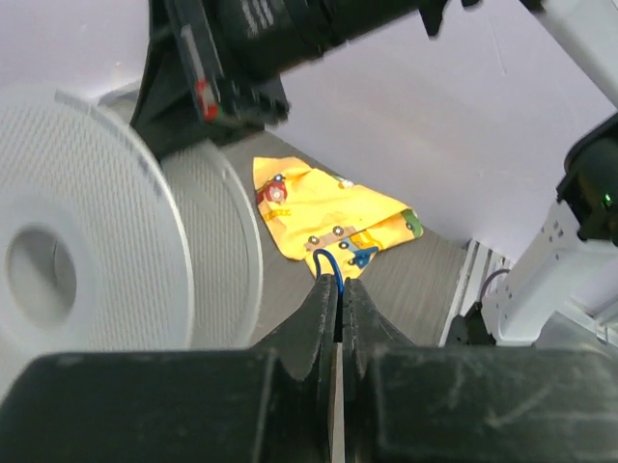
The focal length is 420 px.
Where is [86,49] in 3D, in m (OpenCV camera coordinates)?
(-0.367, -0.302, 0.720)

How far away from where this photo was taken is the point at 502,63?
616mm

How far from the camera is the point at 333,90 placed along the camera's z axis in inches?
30.47

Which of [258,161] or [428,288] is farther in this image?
[258,161]

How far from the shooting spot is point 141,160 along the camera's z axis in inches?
7.71

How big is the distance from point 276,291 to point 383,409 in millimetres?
585

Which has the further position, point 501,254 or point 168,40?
point 501,254

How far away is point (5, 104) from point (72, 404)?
240 millimetres

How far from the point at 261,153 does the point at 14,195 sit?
0.603 metres

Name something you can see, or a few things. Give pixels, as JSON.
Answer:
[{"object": "cable", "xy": [337, 272]}]

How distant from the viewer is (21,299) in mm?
236

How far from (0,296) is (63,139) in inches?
3.80

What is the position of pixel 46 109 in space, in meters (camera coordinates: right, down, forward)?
(-0.125, -0.059, 0.210)

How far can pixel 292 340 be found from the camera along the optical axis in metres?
0.088

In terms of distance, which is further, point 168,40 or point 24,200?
point 168,40

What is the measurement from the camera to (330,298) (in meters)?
0.118

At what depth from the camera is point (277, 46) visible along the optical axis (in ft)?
0.724

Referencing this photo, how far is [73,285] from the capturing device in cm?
22.8
